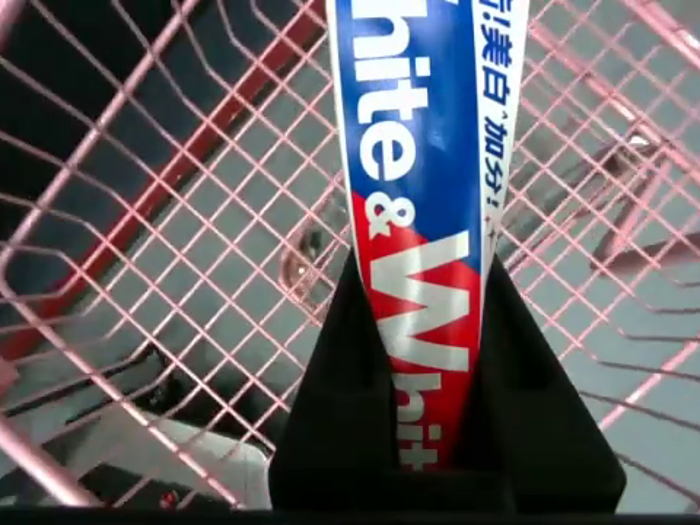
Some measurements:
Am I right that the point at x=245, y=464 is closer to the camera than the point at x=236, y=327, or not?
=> Yes.
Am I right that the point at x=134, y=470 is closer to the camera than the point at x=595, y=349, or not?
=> Yes.
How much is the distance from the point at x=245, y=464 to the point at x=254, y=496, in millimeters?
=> 50 millimeters.
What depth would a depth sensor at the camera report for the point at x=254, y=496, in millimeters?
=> 718 millimeters.
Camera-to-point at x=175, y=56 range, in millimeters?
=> 809 millimeters.
